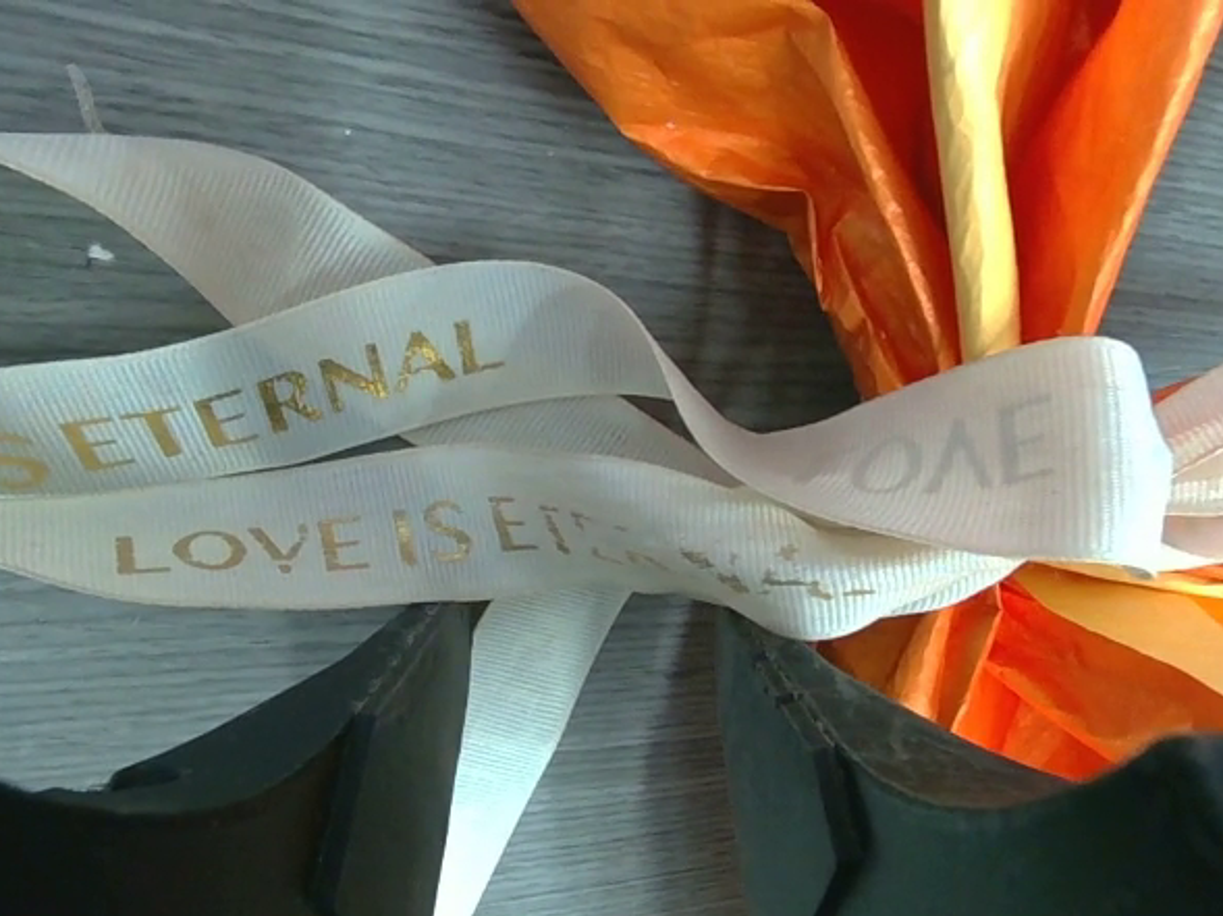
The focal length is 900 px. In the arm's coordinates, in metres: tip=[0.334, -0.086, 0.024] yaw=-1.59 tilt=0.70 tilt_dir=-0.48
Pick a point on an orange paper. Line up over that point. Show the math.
Orange paper: at (937, 133)
Where the gripper would land: (572, 598)
Gap right in the image: about 0.022 m
Gap up in the image: about 0.069 m
Image right, in the arm's axes = (cos(yaw), sin(yaw)) = (cos(-1.59), sin(-1.59)) = (-0.019, -1.000)
Image up, in the arm's axes = (-sin(yaw), cos(yaw)) = (1.000, -0.019)
Move = gap right * image right + gap up * image up = 0.022 * (-0.019, -1.000) + 0.069 * (1.000, -0.019) = (0.069, -0.023) m
Target = tip + move = (0.334, -0.086) + (0.069, -0.023) = (0.403, -0.109) m
Length of the move = sqrt(0.069^2 + (-0.023)^2) = 0.073 m
Lined up before moving (within 0.02 m)? 0.073 >= 0.02, so no
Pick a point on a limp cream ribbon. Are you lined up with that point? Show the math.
Limp cream ribbon: at (833, 524)
Where the gripper would land: (572, 598)
Gap right in the image: about 0.021 m
Gap up in the image: about 0.023 m
Image right, in the arm's axes = (cos(yaw), sin(yaw)) = (cos(-1.59), sin(-1.59)) = (-0.019, -1.000)
Image up, in the arm's axes = (-sin(yaw), cos(yaw)) = (1.000, -0.019)
Move = gap right * image right + gap up * image up = 0.021 * (-0.019, -1.000) + 0.023 * (1.000, -0.019) = (0.023, -0.021) m
Target = tip + move = (0.334, -0.086) + (0.023, -0.021) = (0.357, -0.107) m
Length of the move = sqrt(0.023^2 + (-0.021)^2) = 0.031 m
Lined up (within 0.02 m)? 0.031 >= 0.02, so no
